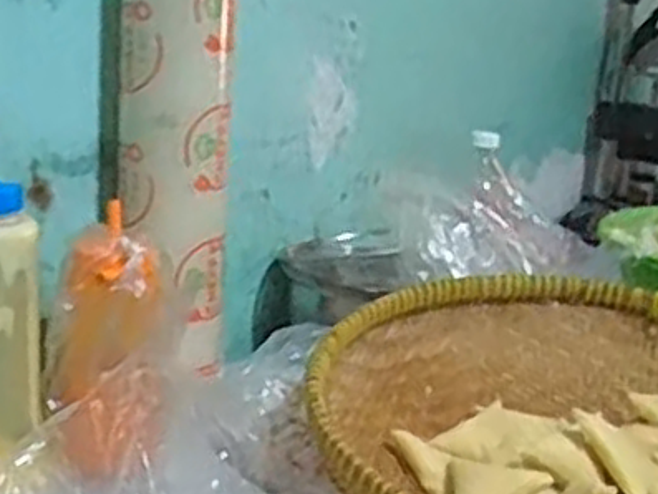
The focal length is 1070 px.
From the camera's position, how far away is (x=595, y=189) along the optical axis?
1.910 m

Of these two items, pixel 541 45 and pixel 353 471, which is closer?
pixel 353 471

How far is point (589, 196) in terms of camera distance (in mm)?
1898

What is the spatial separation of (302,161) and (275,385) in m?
0.352

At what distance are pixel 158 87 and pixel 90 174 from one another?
3.84 inches

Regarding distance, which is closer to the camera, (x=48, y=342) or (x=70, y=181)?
(x=48, y=342)

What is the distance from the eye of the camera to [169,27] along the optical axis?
0.830 meters

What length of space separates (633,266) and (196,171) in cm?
42.0

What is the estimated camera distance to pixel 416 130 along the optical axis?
1.334 metres

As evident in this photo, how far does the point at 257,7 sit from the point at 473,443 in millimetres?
481

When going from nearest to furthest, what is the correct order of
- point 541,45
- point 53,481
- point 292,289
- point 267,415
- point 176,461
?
point 53,481 → point 176,461 → point 267,415 → point 292,289 → point 541,45

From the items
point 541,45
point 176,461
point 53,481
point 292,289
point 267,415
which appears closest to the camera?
point 53,481

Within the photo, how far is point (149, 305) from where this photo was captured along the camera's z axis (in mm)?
783

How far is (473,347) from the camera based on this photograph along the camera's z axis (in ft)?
2.966

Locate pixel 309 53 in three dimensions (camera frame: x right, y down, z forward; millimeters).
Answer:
(-21, -202, 1136)

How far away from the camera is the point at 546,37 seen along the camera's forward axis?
63.89 inches

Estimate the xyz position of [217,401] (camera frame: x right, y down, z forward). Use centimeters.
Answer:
(-7.9, 11.0, 75.6)

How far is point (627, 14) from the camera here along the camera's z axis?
1784 millimetres

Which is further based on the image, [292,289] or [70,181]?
[292,289]

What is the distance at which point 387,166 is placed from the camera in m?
1.270

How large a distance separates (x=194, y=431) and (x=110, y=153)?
0.268 metres

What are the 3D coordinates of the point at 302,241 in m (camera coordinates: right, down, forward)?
(-0.028, -0.006, 1.152)

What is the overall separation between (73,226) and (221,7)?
21.1 centimetres
